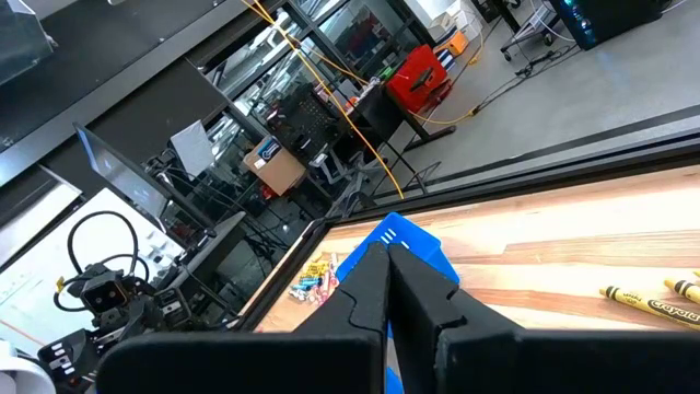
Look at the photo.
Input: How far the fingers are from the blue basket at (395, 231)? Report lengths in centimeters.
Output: 37.4
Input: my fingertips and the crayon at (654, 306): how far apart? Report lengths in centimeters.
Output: 21.0
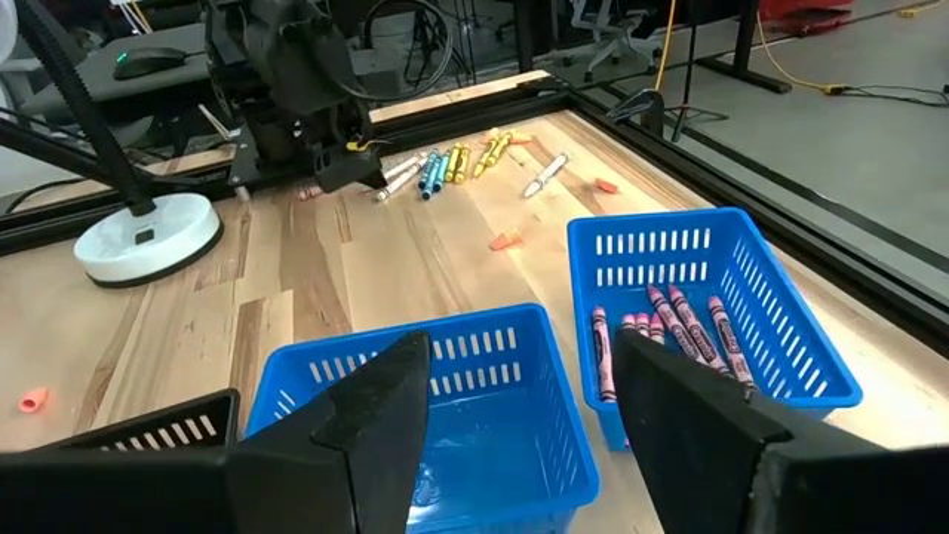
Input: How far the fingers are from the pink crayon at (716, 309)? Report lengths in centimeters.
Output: 24.2
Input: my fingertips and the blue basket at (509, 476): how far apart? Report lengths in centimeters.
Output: 16.5
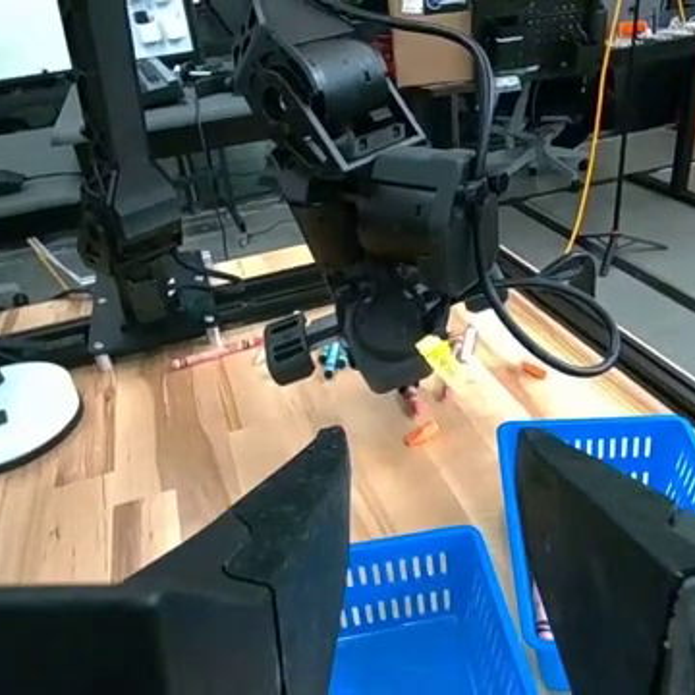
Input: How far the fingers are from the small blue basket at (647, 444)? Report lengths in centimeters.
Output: 31.4
